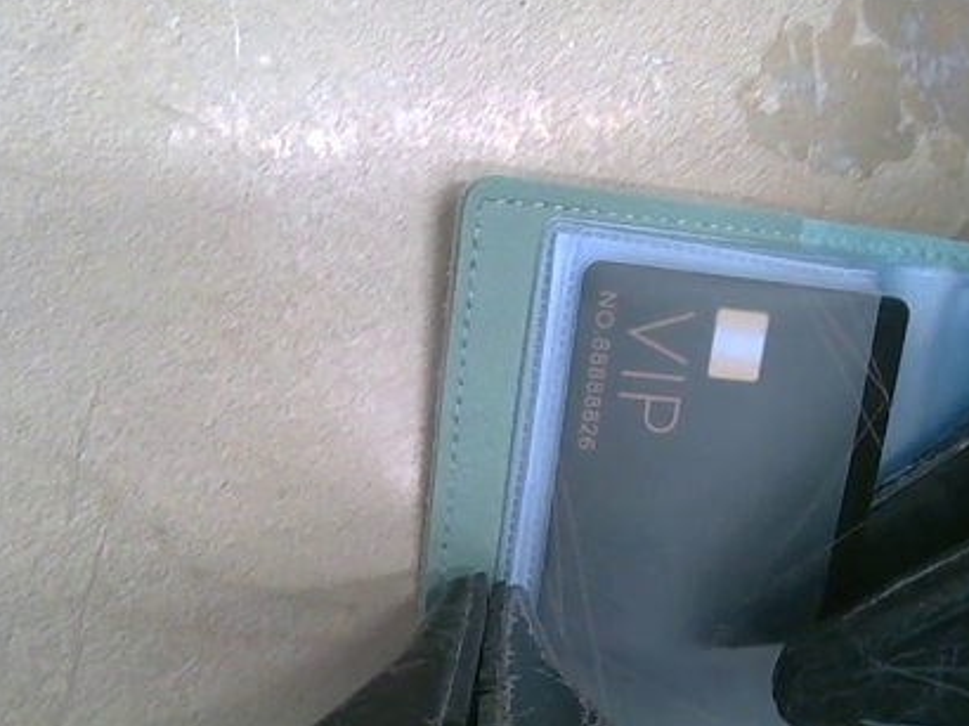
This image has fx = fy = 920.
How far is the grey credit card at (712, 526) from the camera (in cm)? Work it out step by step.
Physical size ≈ 6.9 cm
Opposite edges: (691, 682), (747, 279)
Size in pixels = √((747 − 691)² + (682 − 279)²) = 407 px
Depth = focal length × physical size / size in pixels = 920 × 6.9 / 407 = 15.6 cm
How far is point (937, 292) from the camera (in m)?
0.16
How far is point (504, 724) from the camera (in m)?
0.09
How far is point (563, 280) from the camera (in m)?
0.14
